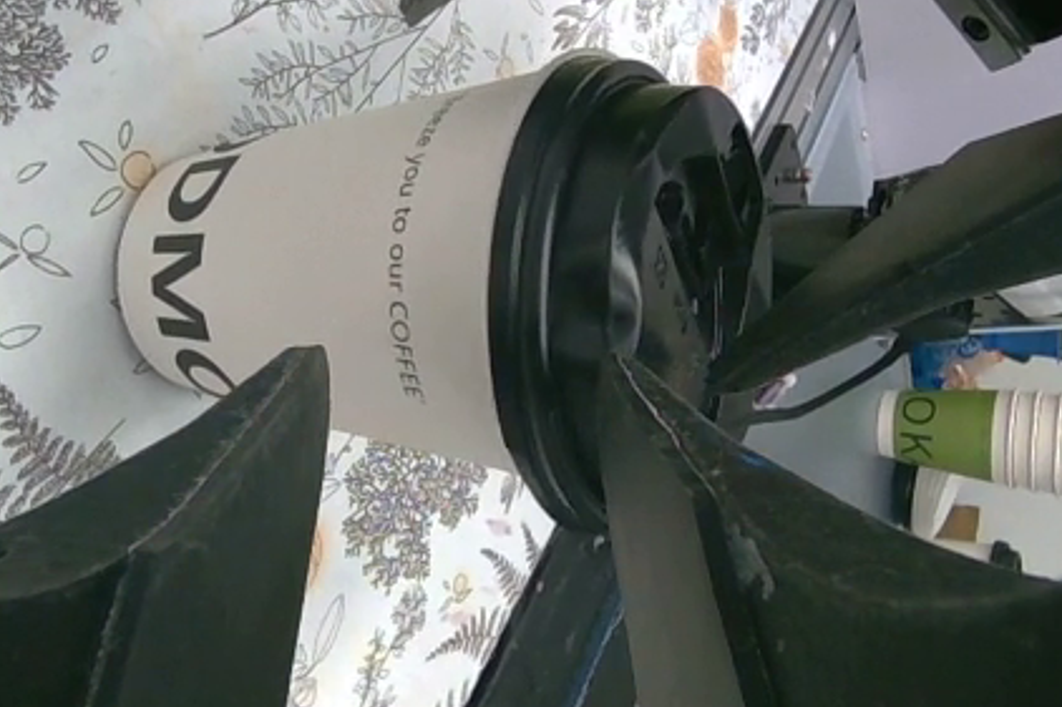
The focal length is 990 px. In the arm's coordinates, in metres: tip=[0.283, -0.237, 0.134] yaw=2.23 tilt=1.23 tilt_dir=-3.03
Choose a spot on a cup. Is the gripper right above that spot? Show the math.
Cup: pixel (471, 245)
Where the gripper would land: (26, 353)
Gap right in the image ≈ 0.008 m
Gap up in the image ≈ 0.019 m
Image right, in the arm's axes = (cos(yaw), sin(yaw)) = (cos(2.23), sin(2.23)) = (-0.612, 0.790)
Image up, in the arm's axes = (-sin(yaw), cos(yaw)) = (-0.790, -0.612)
Move = gap right · image right + gap up · image up = 0.008 · (-0.612, 0.790) + 0.019 · (-0.790, -0.612) = (-0.020, -0.005) m
New position = tip + move = (0.283, -0.237) + (-0.020, -0.005) = (0.263, -0.242) m
Distance to move = √((-0.020)² + (-0.005)²) = 0.021 m
Lined up (within 0.02 m)? 0.021 ≥ 0.02, so no
